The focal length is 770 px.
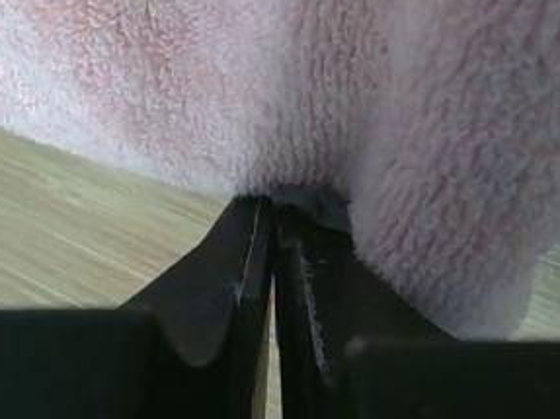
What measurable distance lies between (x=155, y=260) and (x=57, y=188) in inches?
1.26

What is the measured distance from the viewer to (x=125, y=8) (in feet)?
0.355

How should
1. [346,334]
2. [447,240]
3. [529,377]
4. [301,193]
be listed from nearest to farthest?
[529,377], [346,334], [447,240], [301,193]

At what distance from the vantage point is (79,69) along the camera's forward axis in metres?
0.121

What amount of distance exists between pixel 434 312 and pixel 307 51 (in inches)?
1.59

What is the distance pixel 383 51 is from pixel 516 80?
0.018m

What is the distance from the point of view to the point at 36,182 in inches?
8.08

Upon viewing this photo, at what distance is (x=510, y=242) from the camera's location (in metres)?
0.101

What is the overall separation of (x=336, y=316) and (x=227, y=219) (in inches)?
1.64

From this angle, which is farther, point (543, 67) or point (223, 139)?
point (223, 139)

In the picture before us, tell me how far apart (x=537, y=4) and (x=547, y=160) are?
0.070 ft

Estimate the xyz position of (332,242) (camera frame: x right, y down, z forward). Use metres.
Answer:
(0.008, 0.005, 0.112)

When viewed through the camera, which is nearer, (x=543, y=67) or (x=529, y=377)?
(x=529, y=377)

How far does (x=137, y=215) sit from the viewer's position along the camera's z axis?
7.48 inches

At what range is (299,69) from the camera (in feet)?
0.334

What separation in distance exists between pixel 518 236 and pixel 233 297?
0.124 ft

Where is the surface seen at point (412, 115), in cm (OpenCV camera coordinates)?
(1.6, -1.1, 9.2)

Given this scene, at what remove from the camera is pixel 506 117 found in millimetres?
88

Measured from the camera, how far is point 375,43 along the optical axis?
0.311 ft

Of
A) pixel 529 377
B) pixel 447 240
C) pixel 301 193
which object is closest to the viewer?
pixel 529 377

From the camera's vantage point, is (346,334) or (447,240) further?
(447,240)

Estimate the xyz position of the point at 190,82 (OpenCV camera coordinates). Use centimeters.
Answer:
(-1.3, -1.9, 11.4)

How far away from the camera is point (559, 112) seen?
0.087m
